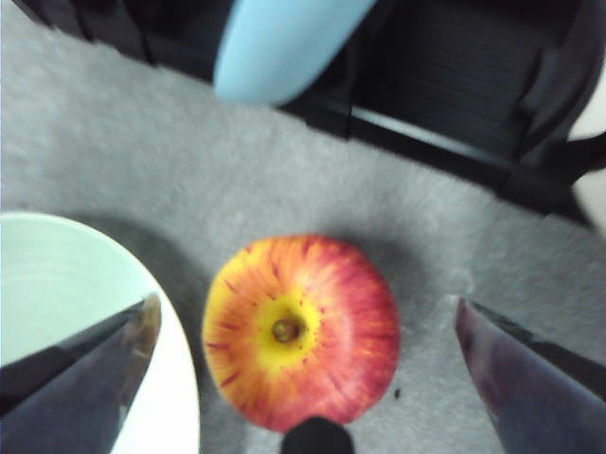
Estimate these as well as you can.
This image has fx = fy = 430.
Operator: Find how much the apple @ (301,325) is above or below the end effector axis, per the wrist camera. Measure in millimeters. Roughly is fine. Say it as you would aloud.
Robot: Seven millimetres down.
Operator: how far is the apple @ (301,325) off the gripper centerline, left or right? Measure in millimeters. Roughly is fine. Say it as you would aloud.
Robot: Three millimetres left.
